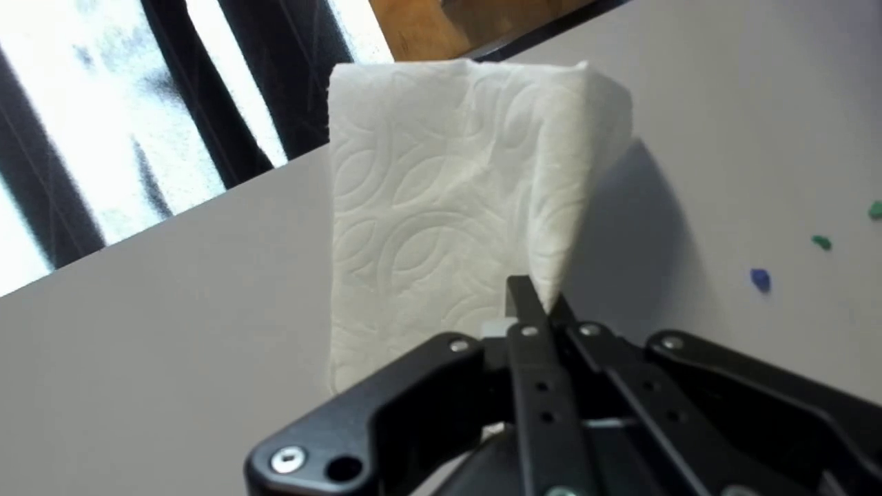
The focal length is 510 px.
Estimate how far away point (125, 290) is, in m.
0.219
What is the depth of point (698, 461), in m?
0.076
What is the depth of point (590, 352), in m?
0.119
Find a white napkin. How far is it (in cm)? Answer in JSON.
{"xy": [473, 143], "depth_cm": 16.4}
